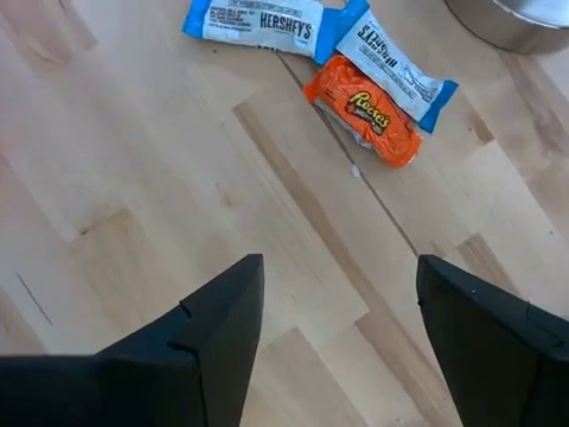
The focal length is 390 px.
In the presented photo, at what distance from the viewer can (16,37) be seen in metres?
0.248

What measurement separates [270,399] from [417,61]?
0.235 metres

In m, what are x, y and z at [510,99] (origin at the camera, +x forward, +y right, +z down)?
(0.240, 0.148, -0.075)

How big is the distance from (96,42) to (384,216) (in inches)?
8.27

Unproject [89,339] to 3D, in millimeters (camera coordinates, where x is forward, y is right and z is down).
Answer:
(246, -119, 78)

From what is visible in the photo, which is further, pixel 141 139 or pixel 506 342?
pixel 141 139

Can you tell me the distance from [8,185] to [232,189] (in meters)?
0.136

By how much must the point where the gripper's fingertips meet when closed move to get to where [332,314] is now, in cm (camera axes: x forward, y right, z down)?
(13.5, 1.2, 4.6)

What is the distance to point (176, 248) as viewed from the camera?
0.245m

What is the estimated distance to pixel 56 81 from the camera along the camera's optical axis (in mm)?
247

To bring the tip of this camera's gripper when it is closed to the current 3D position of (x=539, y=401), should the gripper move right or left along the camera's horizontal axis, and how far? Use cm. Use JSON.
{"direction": "right", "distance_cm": 2.0}

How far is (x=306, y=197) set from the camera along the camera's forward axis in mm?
243

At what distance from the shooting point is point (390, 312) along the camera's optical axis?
0.242 m

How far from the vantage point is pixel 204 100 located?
0.803ft

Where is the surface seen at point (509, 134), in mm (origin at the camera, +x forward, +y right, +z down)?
(240, 147, -52)

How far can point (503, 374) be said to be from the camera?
6.5cm

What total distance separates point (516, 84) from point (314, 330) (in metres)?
0.207

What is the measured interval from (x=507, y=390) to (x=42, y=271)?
261 mm

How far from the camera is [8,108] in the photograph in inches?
9.75

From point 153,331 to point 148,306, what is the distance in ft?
0.630

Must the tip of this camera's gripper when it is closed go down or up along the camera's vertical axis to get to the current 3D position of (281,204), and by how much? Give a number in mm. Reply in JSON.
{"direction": "up", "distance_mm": 23}

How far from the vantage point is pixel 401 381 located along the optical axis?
24.2cm

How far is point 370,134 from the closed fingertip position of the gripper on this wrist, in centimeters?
14.0

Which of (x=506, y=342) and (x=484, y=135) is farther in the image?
(x=484, y=135)

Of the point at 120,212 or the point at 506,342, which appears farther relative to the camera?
the point at 120,212
